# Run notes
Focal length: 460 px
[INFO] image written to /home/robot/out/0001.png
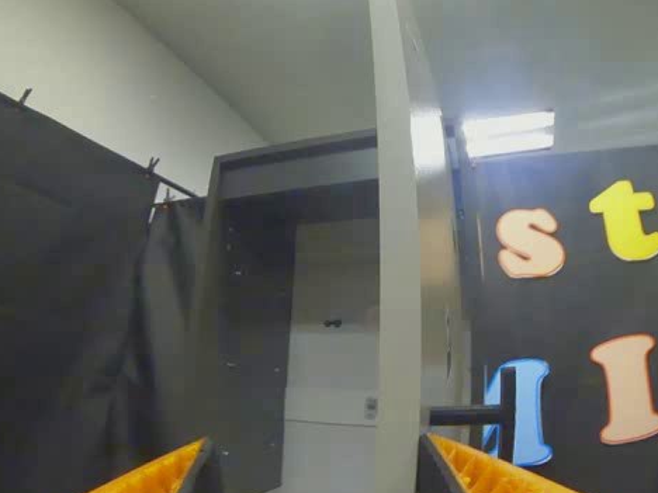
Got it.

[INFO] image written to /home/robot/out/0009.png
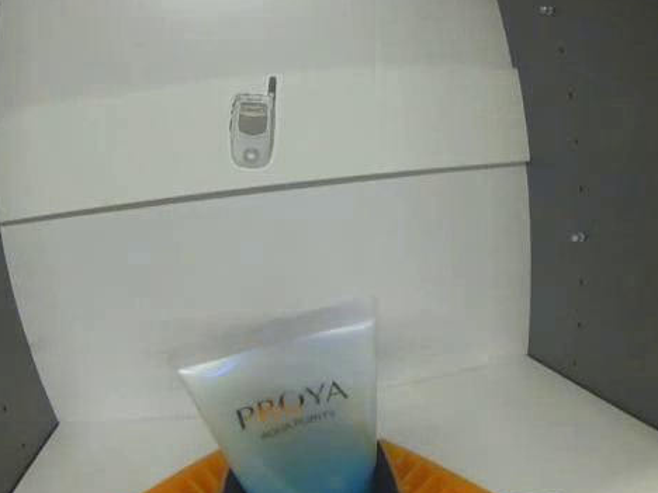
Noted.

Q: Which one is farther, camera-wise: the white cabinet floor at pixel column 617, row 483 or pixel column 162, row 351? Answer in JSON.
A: {"estimate": "pixel column 162, row 351"}
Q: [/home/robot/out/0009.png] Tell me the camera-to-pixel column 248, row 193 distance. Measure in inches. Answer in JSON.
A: {"estimate_in": 10.5}
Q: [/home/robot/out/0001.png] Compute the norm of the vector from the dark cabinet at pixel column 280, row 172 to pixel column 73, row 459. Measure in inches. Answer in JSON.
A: {"estimate_in": 42.7}
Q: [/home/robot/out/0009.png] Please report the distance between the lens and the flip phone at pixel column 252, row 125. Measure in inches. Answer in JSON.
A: {"estimate_in": 10.2}
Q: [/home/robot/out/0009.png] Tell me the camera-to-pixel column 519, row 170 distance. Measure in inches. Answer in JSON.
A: {"estimate_in": 11.8}
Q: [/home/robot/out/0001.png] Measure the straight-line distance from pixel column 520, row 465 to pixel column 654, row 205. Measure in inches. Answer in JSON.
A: {"estimate_in": 36.2}
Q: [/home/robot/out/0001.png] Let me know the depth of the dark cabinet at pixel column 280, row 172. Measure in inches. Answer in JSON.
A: {"estimate_in": 26.4}
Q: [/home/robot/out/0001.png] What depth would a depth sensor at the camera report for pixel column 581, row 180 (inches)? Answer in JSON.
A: {"estimate_in": 50.5}
